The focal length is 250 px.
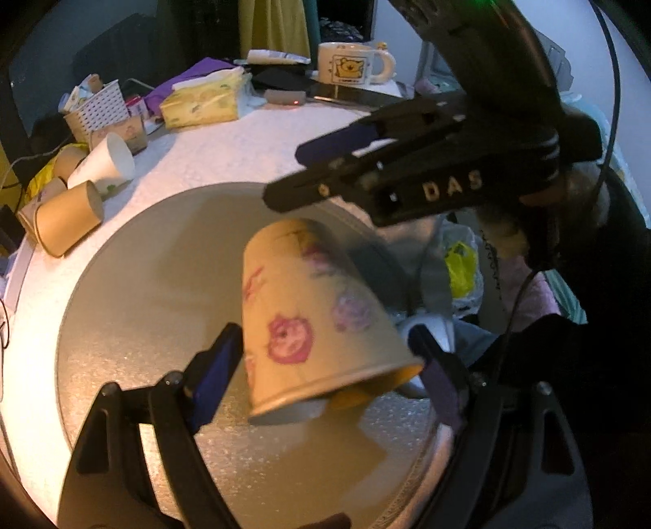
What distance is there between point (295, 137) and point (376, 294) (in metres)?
0.213

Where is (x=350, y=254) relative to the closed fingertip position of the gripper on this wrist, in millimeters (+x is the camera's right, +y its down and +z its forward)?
(20, -42, 52)

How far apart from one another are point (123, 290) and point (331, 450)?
0.629ft

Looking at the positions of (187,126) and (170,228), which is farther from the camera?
(187,126)

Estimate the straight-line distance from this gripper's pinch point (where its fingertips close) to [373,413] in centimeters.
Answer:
5.9

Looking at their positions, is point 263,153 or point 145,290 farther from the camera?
point 263,153

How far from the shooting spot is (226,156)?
0.249 meters

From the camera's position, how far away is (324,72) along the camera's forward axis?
34.3 centimetres

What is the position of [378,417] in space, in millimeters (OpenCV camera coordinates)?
(31, 88, 121)

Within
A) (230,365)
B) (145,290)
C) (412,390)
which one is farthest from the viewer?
(145,290)

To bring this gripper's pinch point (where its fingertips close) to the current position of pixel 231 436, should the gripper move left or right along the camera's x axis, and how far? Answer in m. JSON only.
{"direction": "left", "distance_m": 0.053}

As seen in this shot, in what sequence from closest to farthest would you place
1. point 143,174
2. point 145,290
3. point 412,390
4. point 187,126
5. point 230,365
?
1. point 230,365
2. point 412,390
3. point 145,290
4. point 143,174
5. point 187,126

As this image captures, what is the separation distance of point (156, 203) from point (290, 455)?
246 mm

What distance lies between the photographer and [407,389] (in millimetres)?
125

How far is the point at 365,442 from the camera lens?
0.112 meters

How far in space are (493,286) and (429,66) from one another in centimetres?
187.1

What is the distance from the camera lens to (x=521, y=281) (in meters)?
0.530

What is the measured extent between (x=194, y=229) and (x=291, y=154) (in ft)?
0.441

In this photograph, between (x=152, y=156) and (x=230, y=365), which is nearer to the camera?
(x=230, y=365)

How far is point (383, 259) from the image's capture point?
0.182 metres

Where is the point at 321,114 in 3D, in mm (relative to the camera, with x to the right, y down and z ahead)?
(-4, -209, 304)

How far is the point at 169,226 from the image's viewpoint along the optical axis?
0.189 m

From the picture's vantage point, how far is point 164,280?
0.531 ft

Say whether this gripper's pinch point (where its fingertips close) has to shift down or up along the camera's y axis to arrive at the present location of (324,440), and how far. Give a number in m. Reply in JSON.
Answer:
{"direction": "down", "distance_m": 0.063}

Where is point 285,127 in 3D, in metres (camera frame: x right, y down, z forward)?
(-0.050, -0.175, 0.283)

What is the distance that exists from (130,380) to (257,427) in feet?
0.316

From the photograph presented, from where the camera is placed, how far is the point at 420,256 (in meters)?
0.189
